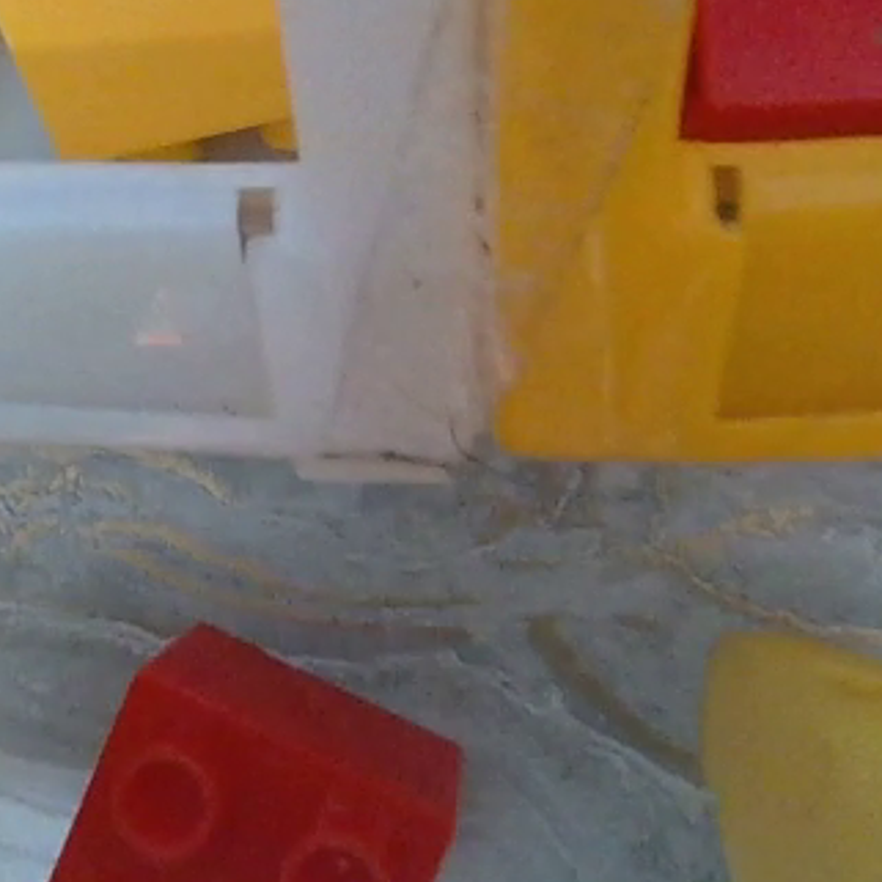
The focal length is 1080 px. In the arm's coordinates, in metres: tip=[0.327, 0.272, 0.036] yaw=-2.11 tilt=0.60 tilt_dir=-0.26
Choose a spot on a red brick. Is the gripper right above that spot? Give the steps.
Red brick: pixel (273, 795)
Going straight down, the gripper lands at: (365, 659)
Error right in the picture ≈ -0.006 m
Error up in the picture ≈ -0.008 m
Picture right, in the arm's axes = (cos(yaw), sin(yaw)) = (cos(-2.11), sin(-2.11)) = (-0.513, -0.858)
Picture up, in the arm's axes = (-sin(yaw), cos(yaw)) = (0.858, -0.513)
Move = error right × picture right + error up × picture up = -0.006 × (-0.513, -0.858) + (-0.008) × (0.858, -0.513) = (-0.004, 0.009) m
Target = tip + move = (0.327, 0.272) + (-0.004, 0.009) = (0.323, 0.281) m
Distance to move = √((-0.004)² + 0.009²) = 0.010 m
Lined up (within 0.02 m)? 0.010 < 0.02, so yes
